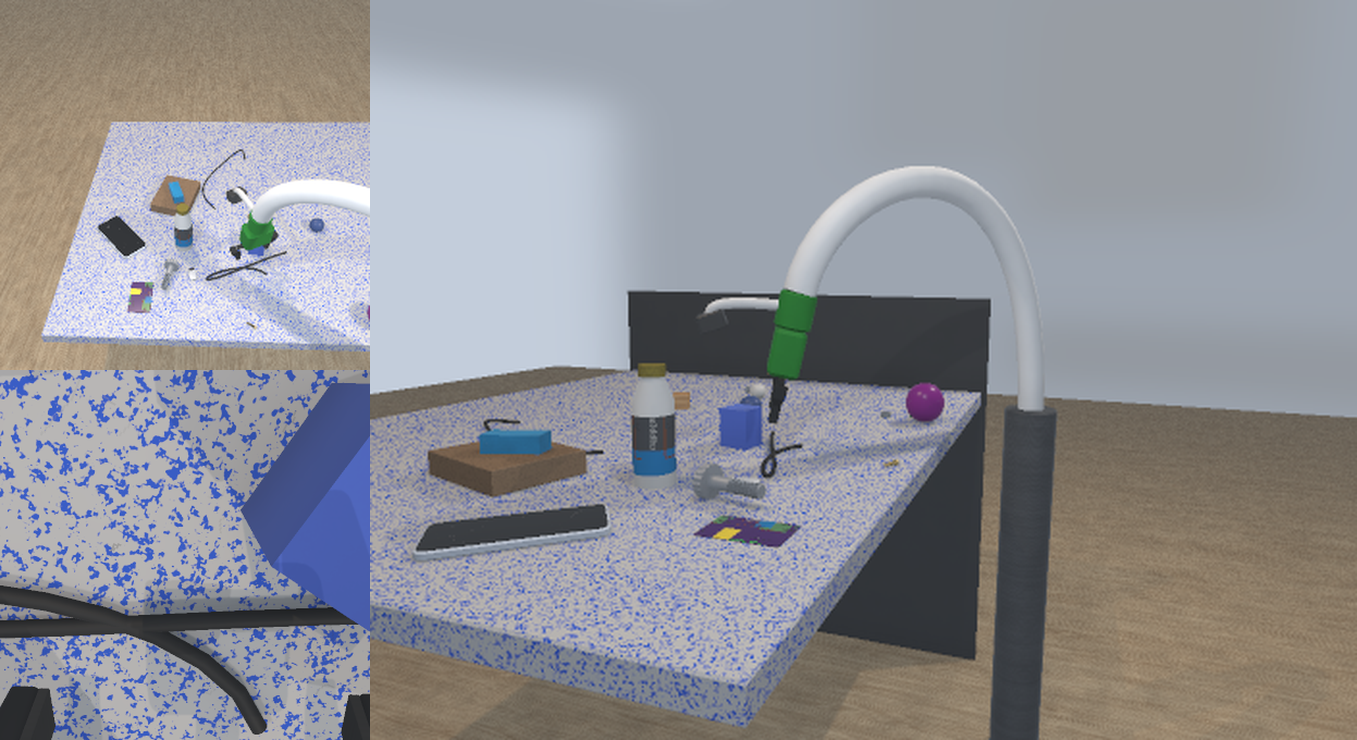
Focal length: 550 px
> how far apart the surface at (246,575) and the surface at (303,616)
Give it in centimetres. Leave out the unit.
2.3
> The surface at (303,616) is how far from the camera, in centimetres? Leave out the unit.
17.6
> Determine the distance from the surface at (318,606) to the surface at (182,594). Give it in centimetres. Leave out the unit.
4.5
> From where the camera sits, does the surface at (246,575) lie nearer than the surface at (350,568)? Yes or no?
no
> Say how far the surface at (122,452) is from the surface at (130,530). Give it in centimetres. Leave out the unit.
2.4
